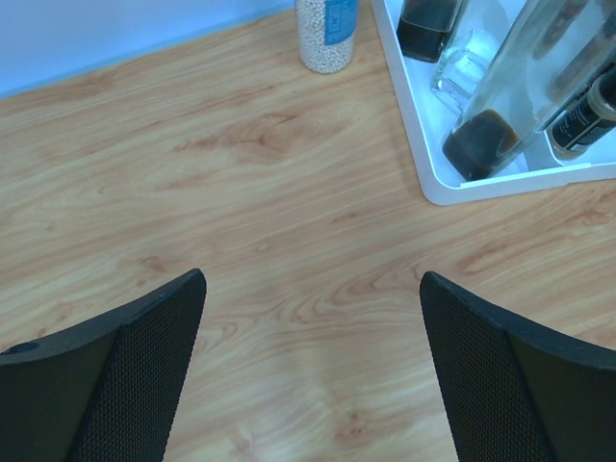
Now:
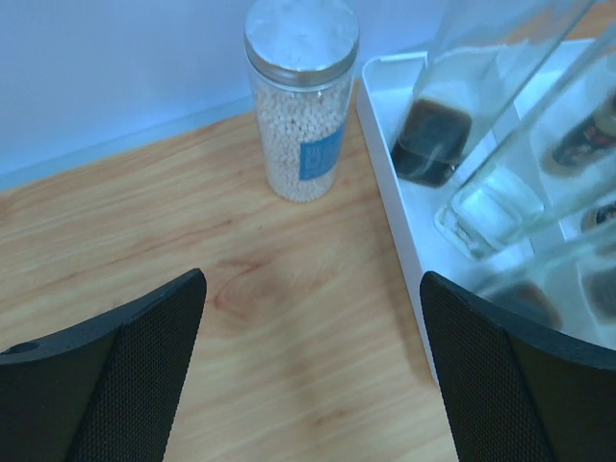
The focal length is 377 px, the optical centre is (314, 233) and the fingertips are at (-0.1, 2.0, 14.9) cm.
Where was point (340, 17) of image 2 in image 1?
out of view
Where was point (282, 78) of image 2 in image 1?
out of view
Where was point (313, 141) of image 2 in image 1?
[334, 0]
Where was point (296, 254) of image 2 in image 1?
[322, 109]
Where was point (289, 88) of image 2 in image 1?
out of view
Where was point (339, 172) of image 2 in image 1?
[356, 52]
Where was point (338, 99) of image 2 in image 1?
out of view
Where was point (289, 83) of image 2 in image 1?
out of view
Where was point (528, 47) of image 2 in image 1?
out of view
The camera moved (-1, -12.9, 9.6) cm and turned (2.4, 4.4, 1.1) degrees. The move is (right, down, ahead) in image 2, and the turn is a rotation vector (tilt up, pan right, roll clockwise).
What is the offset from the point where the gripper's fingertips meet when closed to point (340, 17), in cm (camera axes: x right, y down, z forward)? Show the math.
Match in image 1: out of view, so can't triangulate
Depth ≈ 18.4 cm
Right of the camera ≈ 1.3 cm
Down from the camera ≈ -10.7 cm
From the fingertips = (right, down, depth) - fingertips = (1.3, -10.7, 18.4) - (-0.1, 2.0, 14.9) = (1.4, -12.7, 3.5) cm
Between the fingers? no
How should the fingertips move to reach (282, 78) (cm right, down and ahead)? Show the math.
Match in image 1: out of view, so can't triangulate
Depth ≈ 18.0 cm
Right of the camera = (x - centre x) * depth / focal length = (282 - 314) * 18.0 / 377 = -1.5 cm
Down from the camera = (y - centre y) * depth / focal length = (78 - 233) * 18.0 / 377 = -7.4 cm
From the fingertips = (right, down, depth) - fingertips = (-1.5, -7.4, 18.0) - (-0.1, 2.0, 14.9) = (-1.4, -9.4, 3.1) cm
Between the fingers? no
